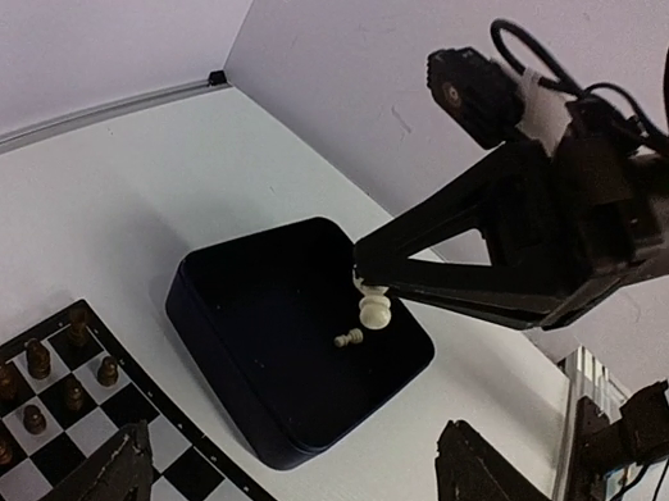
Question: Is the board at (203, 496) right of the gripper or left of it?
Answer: Left.

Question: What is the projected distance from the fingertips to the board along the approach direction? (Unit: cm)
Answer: Approx. 8.8 cm.

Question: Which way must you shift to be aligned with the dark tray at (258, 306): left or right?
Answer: Left.

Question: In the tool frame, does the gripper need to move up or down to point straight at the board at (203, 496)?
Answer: Down.

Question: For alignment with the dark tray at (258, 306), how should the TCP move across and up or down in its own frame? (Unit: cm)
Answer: Left: 3.6 cm / down: 15.3 cm.

